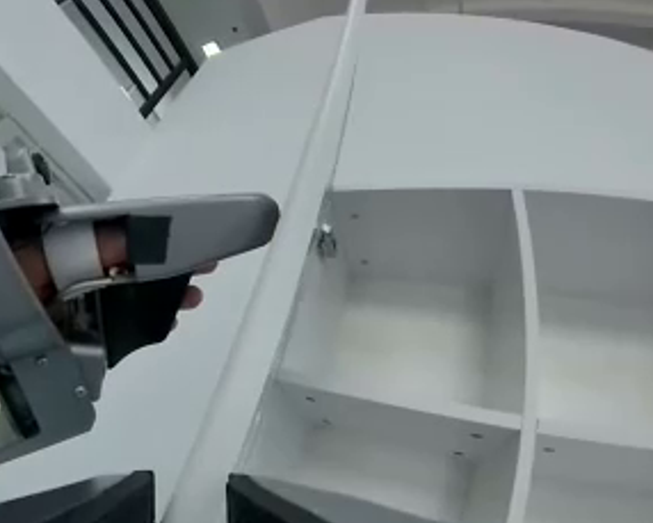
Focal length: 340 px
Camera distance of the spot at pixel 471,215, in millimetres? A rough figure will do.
539 millimeters
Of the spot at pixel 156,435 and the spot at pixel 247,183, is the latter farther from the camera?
Yes
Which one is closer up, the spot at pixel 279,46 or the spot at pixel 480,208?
The spot at pixel 480,208
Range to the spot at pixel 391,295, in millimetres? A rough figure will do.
689 millimeters
